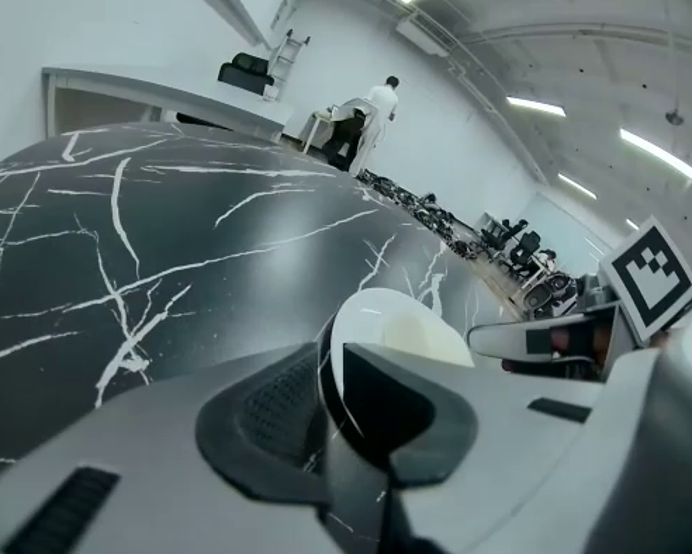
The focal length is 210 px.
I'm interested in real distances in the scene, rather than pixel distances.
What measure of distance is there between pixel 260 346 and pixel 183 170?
0.23 meters

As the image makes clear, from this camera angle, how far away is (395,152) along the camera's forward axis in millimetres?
3872

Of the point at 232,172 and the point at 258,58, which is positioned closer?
the point at 232,172

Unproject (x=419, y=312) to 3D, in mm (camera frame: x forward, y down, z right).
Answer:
(207, 36, 72)

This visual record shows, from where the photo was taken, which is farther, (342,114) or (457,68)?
(457,68)

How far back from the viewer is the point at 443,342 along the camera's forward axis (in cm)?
17.5

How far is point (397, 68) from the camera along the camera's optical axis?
2691 millimetres

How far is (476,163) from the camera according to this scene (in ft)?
14.01

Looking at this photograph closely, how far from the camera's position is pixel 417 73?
9.173ft

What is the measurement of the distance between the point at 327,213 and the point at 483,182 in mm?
6097

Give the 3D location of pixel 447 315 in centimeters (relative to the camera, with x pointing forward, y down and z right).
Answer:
(25.5, 5.0, 12.6)

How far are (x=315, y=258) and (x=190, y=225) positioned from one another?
0.388ft

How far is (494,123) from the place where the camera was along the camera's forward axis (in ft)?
11.83

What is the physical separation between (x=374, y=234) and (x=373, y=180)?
11.995 feet

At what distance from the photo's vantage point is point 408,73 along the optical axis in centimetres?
278.3

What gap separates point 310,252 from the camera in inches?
8.19

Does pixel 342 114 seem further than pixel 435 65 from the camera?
No

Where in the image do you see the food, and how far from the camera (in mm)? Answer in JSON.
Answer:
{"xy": [422, 339], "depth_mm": 170}
